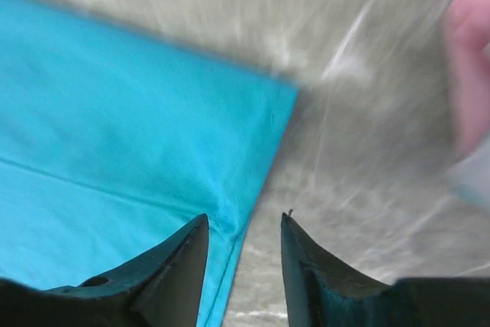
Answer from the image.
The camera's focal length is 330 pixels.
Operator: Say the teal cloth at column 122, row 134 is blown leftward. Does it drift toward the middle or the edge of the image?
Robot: the edge
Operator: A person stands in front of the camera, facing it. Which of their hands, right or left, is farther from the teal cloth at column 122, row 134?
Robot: left
